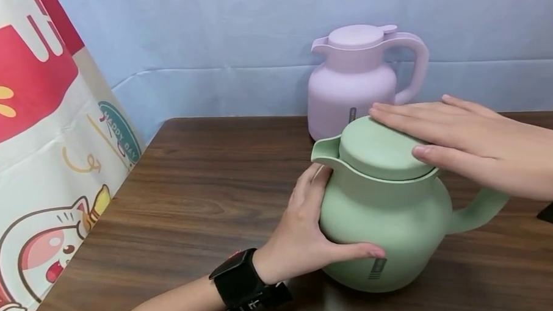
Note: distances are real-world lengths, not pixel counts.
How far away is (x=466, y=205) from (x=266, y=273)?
24.8 cm

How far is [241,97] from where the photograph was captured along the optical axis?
0.746 metres

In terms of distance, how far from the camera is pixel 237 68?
2.222ft

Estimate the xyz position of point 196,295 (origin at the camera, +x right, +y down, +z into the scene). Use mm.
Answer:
(-94, 182, 336)

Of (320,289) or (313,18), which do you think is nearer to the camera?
(320,289)

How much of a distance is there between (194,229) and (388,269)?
33.6cm

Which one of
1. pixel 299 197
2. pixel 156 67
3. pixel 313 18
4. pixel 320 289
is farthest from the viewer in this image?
pixel 156 67

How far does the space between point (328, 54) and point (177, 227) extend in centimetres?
44.8

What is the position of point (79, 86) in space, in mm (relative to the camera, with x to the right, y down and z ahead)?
(-384, -151, 524)

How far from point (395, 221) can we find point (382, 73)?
1.051ft

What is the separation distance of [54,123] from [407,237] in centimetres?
54.9

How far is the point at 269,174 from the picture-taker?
627 mm

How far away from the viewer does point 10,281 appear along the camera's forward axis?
0.443m

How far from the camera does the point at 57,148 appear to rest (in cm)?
46.4

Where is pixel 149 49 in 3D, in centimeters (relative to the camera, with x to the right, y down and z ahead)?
(-30.2, -27.9, 65.5)

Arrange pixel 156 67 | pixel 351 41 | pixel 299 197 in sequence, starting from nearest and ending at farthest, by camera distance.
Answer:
pixel 299 197 → pixel 351 41 → pixel 156 67

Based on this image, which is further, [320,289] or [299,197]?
[320,289]

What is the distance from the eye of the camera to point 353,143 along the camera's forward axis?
0.952 feet

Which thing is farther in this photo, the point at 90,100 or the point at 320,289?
the point at 90,100

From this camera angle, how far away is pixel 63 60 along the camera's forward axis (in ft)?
1.577

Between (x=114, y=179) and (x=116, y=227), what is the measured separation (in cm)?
13.3

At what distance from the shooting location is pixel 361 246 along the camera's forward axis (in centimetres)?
30.9

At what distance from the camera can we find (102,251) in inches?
20.31
